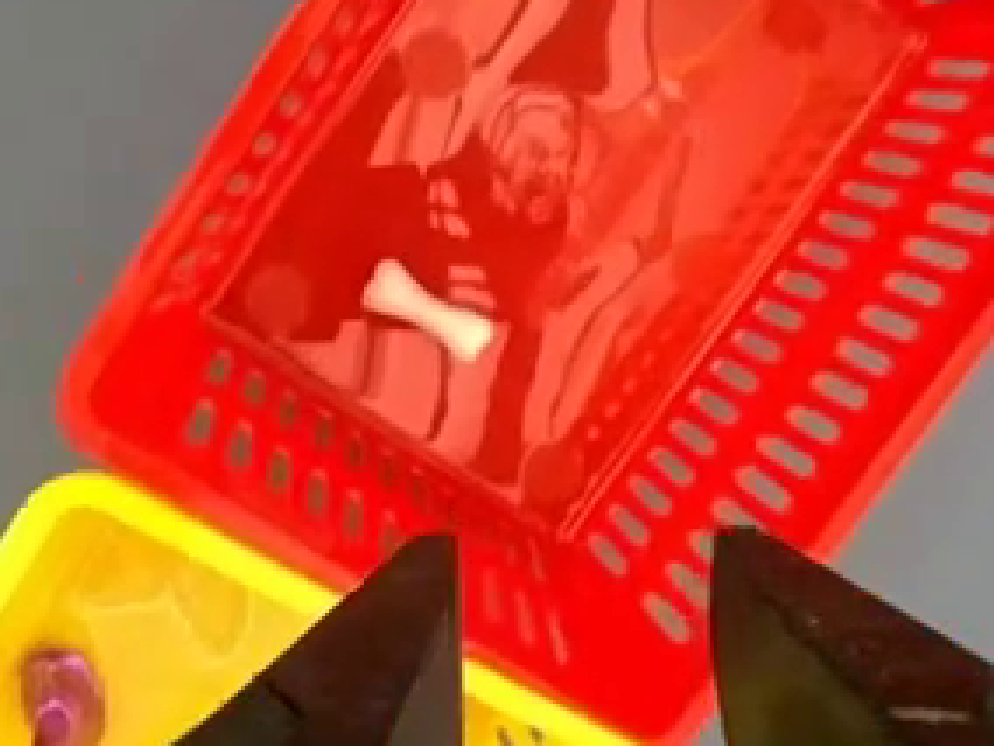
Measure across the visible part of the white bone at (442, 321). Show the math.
Real size ≈ 2.5 cm
Endpoints: (373, 279), (486, 349)
Size in the image = √((486 − 373)² + (349 − 279)²) = 133 px
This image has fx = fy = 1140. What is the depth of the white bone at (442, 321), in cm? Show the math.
Depth = focal length × real size ÷ size in the image = 1140 × 2.5 ÷ 133 = 21.4 cm
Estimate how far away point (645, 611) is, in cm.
20.4
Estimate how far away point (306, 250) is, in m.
0.207
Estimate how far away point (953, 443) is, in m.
0.246
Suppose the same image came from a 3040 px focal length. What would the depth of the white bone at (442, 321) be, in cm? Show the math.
Depth = focal length × real size ÷ size in the image = 3040 × 2.5 ÷ 133 = 57.1 cm
